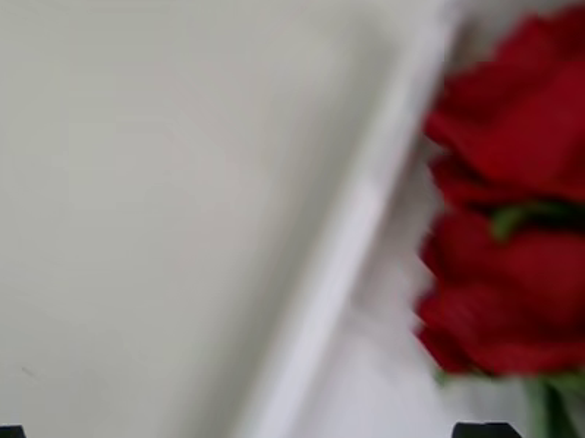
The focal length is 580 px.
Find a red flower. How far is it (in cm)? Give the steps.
Position in the image: (532, 299)
Endpoints: (500, 243), (500, 374)
Span in pixels = 374 - 243 = 131 px
True span ≈ 4.7 cm
Distance = focal length × true span / span in pixels = 580 × 4.7 / 131 = 20.8 cm
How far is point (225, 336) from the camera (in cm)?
26.4
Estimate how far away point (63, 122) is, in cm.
28.7
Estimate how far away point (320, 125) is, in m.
0.28
